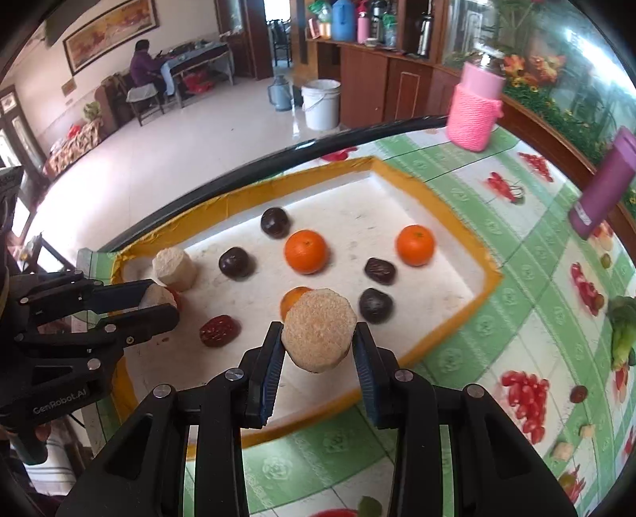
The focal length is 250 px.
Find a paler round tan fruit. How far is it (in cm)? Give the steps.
Pixel: (318, 329)
Opposite edges: (308, 371), (329, 289)
Size in pixels = sqrt((329 - 308)^2 + (371 - 289)^2) = 85 px
Physical size: about 3.9 cm
Distance from the camera = focal length * physical size / size in pixels = 250 * 3.9 / 85 = 11.5 cm
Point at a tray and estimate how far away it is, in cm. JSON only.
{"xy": [358, 203], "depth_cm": 24.2}
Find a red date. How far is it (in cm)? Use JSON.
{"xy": [219, 331], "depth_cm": 16.2}
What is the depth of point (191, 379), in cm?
15.5
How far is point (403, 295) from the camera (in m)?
0.187
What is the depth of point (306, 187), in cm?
23.9
